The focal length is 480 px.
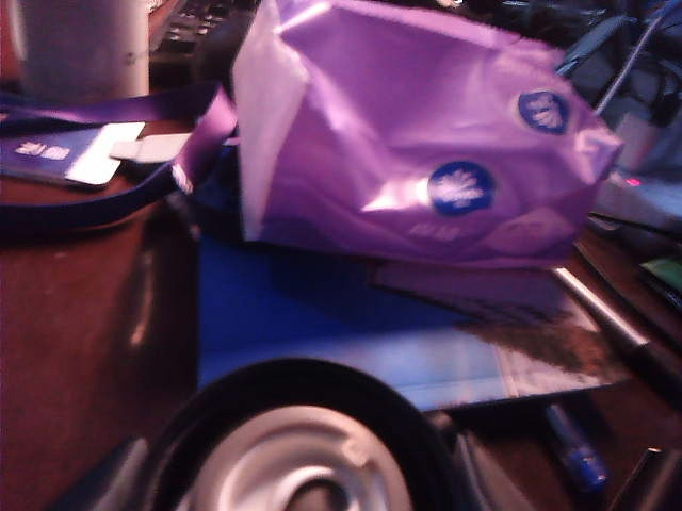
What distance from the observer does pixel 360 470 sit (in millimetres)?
97

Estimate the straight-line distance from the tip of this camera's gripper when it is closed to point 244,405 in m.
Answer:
0.016

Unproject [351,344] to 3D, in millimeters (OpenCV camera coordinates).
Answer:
(1, 31, 165)

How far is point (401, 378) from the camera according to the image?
0.518 ft

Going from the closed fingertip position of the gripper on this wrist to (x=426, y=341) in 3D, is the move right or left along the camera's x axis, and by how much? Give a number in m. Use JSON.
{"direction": "right", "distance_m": 0.037}

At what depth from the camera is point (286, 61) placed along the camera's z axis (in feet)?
0.481

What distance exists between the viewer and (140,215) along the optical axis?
0.682 ft

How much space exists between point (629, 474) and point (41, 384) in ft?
0.603

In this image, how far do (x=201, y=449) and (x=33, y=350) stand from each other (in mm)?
84

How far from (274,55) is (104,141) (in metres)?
0.130

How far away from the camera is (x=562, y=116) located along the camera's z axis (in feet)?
0.606

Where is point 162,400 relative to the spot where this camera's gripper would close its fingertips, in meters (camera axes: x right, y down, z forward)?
(-0.046, 0.006, 0.048)

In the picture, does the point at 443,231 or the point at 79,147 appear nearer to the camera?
the point at 443,231

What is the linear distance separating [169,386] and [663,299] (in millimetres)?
236

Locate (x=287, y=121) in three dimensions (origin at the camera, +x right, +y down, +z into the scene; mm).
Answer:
(-18, -39, 144)

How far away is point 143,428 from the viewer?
13.6 cm

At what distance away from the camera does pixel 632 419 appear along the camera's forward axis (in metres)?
0.178

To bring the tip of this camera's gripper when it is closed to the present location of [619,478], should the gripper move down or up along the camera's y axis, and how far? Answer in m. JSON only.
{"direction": "down", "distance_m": 0.035}

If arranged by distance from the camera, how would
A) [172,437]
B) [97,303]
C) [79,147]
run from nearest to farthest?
[172,437], [97,303], [79,147]

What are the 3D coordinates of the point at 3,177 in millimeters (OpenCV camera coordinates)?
(-148, -33, 210)

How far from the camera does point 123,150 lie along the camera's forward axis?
235mm

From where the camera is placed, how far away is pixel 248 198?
17.2cm

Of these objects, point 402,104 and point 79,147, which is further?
point 79,147

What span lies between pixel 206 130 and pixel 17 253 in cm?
9.5

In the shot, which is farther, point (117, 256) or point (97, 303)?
point (117, 256)

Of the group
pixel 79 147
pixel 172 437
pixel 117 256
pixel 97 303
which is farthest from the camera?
pixel 79 147

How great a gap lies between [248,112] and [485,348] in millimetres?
121
